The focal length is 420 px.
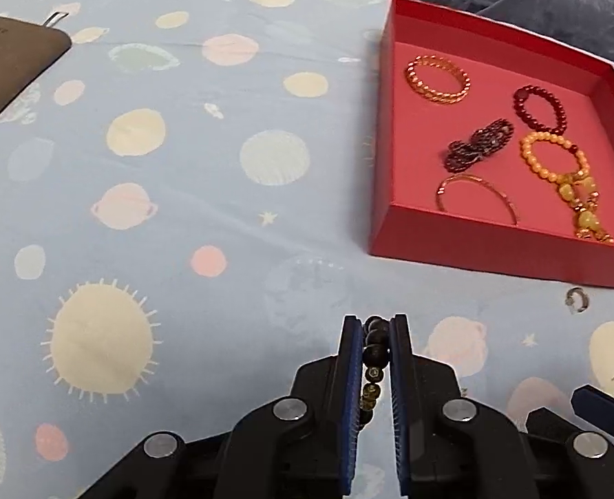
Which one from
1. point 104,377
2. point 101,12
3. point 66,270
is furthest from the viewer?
point 101,12

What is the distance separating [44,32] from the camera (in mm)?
308

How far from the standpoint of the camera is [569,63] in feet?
1.099

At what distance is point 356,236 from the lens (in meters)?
0.250

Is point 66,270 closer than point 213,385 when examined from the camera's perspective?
No

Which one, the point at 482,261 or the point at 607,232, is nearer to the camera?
the point at 482,261

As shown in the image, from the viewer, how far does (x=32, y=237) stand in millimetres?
230

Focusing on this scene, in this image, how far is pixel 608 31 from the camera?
72.9cm

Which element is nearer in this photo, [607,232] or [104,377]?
[104,377]

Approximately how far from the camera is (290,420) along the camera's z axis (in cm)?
7.8

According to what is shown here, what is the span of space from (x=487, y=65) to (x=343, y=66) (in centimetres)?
15.0

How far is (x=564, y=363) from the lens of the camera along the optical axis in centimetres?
21.7

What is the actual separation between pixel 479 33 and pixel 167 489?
16.11 inches

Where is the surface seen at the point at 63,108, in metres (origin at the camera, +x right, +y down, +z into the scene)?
(-0.199, -0.105, 0.285)

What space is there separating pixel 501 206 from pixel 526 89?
0.517ft

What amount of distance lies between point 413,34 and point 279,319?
0.955 ft

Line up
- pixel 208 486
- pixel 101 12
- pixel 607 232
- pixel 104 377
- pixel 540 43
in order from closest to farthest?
1. pixel 208 486
2. pixel 104 377
3. pixel 607 232
4. pixel 540 43
5. pixel 101 12

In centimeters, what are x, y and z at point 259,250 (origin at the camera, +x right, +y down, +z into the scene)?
(-2.7, 0.1, 24.1)

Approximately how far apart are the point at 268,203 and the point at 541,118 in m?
0.262

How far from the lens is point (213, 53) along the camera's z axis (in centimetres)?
32.9

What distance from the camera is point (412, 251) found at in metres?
0.232

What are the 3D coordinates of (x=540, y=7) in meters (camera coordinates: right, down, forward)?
(0.507, -0.543, 0.727)

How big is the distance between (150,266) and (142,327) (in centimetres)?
3.6
